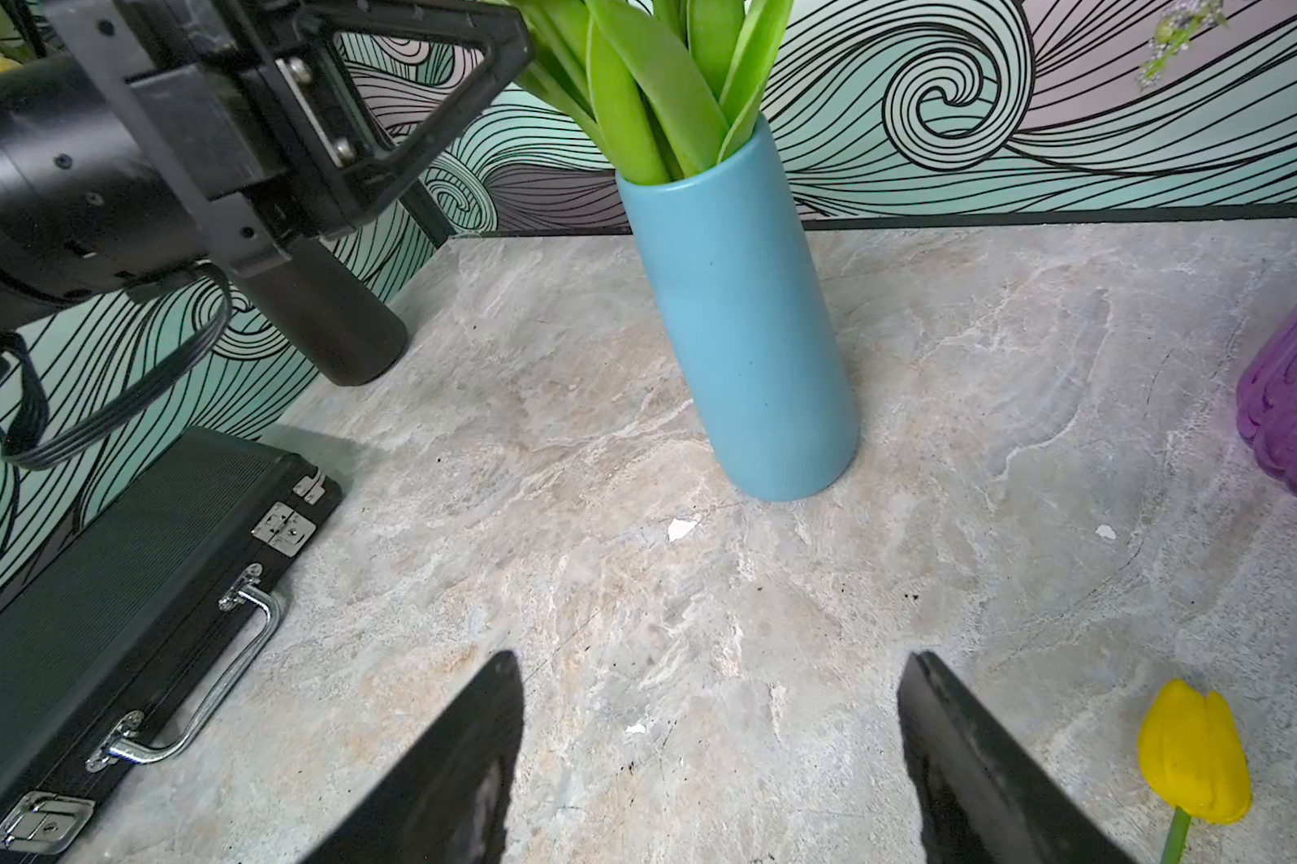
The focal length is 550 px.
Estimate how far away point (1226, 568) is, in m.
0.274
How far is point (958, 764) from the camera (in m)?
0.074
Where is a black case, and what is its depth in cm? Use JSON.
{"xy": [107, 639], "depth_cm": 39.2}
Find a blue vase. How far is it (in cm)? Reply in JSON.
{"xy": [719, 230], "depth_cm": 23.7}
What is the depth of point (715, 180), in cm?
22.5
